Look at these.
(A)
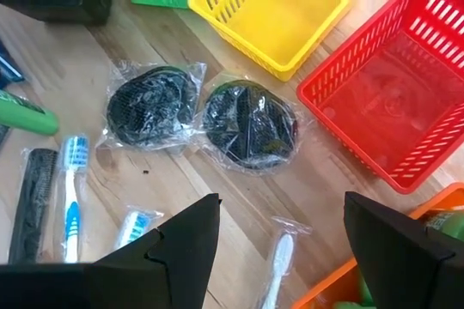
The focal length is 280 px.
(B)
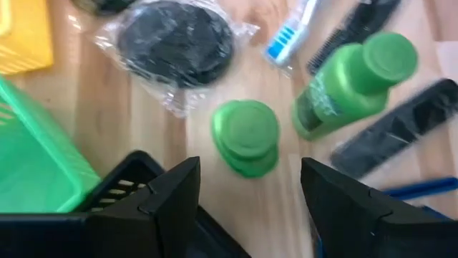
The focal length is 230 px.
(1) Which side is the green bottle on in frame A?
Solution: left
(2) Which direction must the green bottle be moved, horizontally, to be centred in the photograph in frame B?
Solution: left
